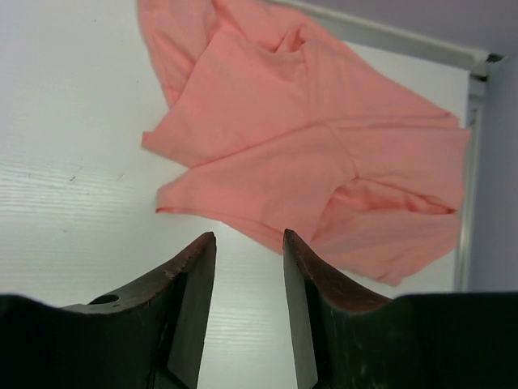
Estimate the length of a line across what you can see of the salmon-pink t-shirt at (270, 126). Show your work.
Real span ≈ 35.9 cm
Endpoints: (165, 96), (463, 182)
Span in the image = √((463 - 165)² + (182 - 96)²) = 310 px
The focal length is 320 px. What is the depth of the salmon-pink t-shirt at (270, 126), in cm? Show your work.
Distance = focal length · real span / span in the image = 320 · 35.9 / 310 = 37.1 cm
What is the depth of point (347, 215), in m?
0.365
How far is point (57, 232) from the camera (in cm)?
29.9
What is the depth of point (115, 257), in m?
0.311
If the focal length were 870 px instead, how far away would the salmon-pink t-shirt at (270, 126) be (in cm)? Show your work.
Distance = focal length · real span / span in the image = 870 · 35.9 / 310 = 100.8 cm
